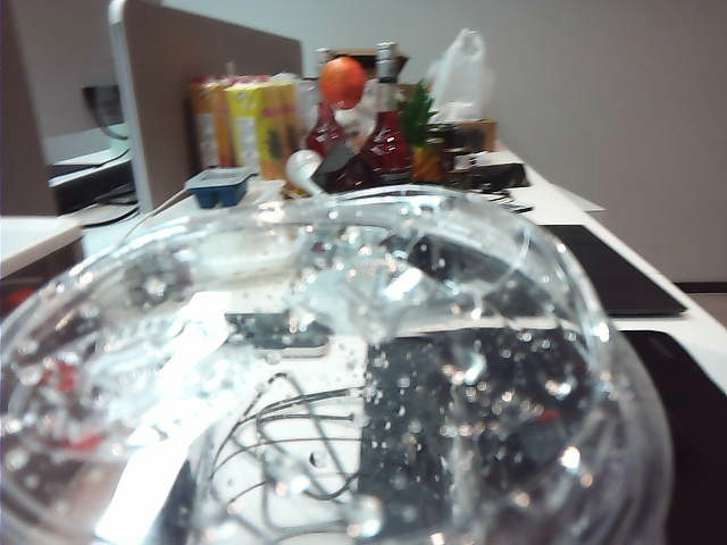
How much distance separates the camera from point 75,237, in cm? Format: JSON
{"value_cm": 32.3}

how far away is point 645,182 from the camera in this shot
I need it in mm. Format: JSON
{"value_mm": 1792}

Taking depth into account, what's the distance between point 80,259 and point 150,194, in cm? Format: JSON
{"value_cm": 44.2}

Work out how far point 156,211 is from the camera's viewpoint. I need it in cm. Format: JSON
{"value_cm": 70.2}

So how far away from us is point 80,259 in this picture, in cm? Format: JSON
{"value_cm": 33.0}

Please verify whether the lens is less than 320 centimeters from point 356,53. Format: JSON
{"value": true}

